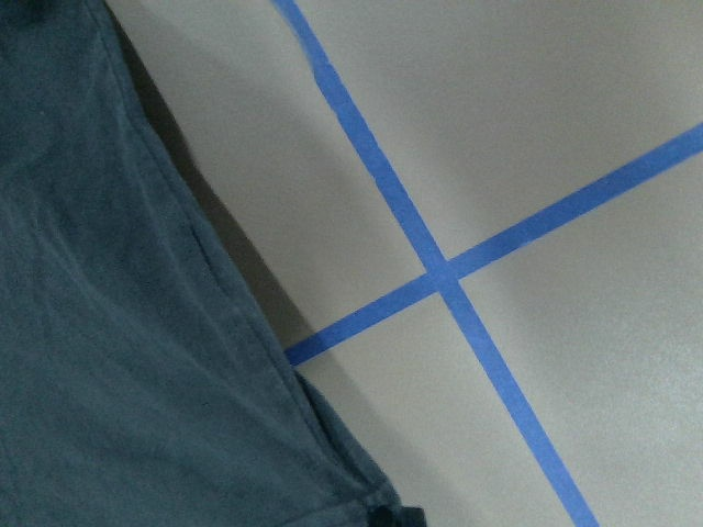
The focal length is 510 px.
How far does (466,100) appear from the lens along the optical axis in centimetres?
20.8

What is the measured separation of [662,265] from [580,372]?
0.057 m

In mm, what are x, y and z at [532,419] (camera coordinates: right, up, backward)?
(82, -72, -232)

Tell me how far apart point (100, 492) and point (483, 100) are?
0.242 meters

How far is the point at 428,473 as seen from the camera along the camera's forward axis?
0.248 meters

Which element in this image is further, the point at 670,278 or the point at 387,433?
the point at 387,433

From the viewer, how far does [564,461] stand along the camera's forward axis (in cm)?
23.4

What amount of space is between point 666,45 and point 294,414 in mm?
195

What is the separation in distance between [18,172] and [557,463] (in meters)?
0.268

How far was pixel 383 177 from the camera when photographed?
22.0cm

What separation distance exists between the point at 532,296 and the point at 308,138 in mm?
119

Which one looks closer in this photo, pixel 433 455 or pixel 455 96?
pixel 455 96

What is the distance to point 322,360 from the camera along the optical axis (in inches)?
9.60

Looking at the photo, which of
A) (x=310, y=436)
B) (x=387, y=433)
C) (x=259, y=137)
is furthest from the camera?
(x=387, y=433)

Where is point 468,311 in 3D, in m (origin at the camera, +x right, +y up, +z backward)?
(0.051, -0.022, -0.226)

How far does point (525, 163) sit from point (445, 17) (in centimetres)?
6.7

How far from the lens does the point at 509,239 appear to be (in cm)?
21.6

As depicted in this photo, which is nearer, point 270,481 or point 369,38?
point 270,481

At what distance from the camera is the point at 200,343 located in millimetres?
200

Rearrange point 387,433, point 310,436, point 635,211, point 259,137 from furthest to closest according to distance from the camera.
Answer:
1. point 387,433
2. point 259,137
3. point 635,211
4. point 310,436

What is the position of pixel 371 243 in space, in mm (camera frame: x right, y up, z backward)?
(8, 8, -227)

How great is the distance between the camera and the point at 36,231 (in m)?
0.213

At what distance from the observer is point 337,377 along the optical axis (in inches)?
9.62
